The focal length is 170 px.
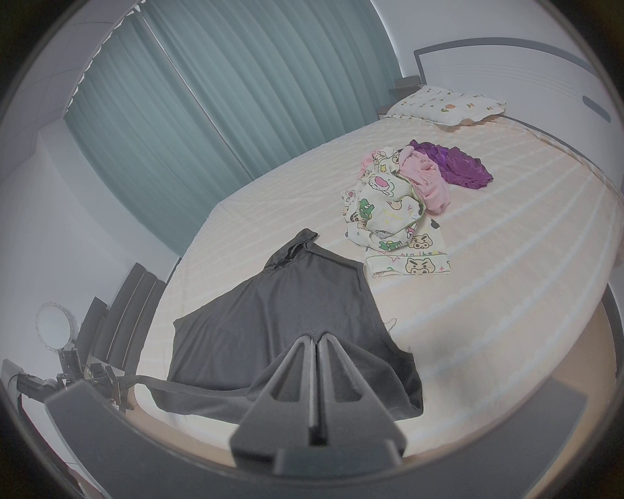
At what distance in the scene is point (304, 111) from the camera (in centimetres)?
118.9

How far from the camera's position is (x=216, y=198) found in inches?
64.68

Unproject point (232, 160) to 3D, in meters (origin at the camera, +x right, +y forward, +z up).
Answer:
(-0.750, 1.399, 0.846)

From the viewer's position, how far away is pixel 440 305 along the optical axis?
0.211 m

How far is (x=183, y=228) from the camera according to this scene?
1.836m

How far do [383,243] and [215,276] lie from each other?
542mm

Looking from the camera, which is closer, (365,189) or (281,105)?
(365,189)

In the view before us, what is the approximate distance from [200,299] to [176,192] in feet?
5.630

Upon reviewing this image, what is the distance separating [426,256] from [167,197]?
2.324 meters

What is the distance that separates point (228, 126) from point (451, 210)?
168.6cm

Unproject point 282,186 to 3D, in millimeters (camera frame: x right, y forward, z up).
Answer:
(-149, 824, 326)

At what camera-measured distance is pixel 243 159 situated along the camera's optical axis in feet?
4.638

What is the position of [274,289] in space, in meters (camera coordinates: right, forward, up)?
(-0.085, 0.377, -0.091)

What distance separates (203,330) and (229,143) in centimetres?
155.7

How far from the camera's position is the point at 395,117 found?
0.876 meters

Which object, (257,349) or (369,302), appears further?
(257,349)

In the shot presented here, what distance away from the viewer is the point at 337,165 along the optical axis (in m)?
0.709

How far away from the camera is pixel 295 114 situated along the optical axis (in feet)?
3.922

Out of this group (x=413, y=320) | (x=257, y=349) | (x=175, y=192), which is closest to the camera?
(x=413, y=320)

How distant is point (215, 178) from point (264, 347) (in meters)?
1.749

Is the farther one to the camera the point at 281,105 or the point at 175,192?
the point at 175,192

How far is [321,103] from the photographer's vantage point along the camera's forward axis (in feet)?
3.763

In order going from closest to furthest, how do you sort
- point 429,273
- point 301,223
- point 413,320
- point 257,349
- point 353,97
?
point 413,320 < point 429,273 < point 257,349 < point 301,223 < point 353,97
